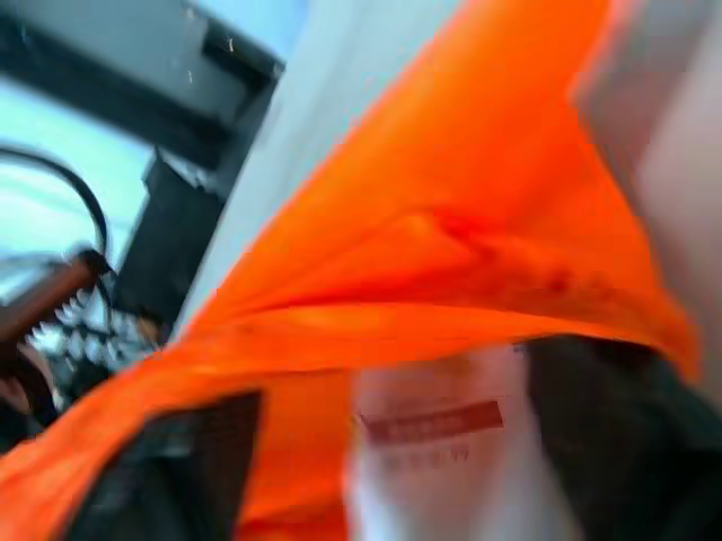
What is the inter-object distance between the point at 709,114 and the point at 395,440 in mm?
119

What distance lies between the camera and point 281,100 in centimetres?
53.0

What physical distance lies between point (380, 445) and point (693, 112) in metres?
0.123

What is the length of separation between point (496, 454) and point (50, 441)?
4.04 inches

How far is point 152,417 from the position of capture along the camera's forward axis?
67mm

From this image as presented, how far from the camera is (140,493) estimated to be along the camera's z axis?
6.1cm

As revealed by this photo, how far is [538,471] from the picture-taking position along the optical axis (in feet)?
0.297

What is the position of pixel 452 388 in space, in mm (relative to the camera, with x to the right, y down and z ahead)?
(22, 26, 98)

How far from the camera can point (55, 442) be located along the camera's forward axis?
0.103 m

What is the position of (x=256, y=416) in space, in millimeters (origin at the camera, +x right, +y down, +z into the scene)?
(-18, 26, 81)

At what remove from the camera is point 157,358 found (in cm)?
8.5

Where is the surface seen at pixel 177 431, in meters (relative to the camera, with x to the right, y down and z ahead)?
(-0.026, 0.024, 0.065)

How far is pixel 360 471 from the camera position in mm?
105

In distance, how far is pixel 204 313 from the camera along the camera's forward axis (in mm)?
98

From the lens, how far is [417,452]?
99mm

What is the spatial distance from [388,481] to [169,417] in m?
0.056
